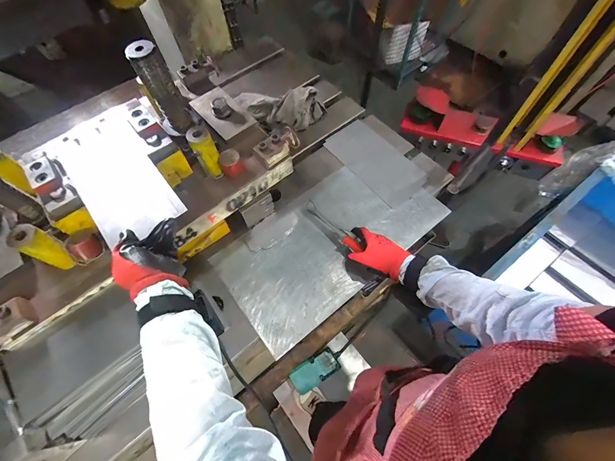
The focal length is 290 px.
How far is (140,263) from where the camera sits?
0.37 metres

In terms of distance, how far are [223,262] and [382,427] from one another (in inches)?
16.35

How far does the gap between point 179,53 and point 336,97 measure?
19.69 inches

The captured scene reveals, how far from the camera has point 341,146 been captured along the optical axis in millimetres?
770

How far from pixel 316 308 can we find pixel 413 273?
206 millimetres

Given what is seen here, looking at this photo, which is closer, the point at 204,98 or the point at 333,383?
the point at 204,98

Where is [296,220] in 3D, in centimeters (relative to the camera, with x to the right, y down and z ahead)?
(-2.6, -2.3, 66.8)

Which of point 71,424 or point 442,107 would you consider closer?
point 71,424

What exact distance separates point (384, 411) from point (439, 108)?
1.00 metres

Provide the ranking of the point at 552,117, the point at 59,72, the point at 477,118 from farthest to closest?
the point at 59,72 → the point at 477,118 → the point at 552,117

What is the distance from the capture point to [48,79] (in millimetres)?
1823

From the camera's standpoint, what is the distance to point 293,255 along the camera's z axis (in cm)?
64.4

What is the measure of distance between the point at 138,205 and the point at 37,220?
0.693 feet

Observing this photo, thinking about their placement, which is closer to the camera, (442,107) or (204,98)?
(204,98)

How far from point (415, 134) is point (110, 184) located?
3.505ft

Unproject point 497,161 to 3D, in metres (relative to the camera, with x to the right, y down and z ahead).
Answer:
(0.739, -0.268, 1.139)

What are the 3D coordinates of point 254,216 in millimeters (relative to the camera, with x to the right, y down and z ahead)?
(-114, -31, 635)

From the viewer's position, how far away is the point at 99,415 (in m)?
0.50

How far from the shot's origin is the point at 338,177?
2.353 feet

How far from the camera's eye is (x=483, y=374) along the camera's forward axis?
0.795 ft

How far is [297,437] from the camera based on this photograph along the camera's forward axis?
1.19 metres

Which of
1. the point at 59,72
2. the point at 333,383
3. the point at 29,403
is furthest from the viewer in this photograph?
the point at 59,72

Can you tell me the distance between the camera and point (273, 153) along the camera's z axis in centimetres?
56.3
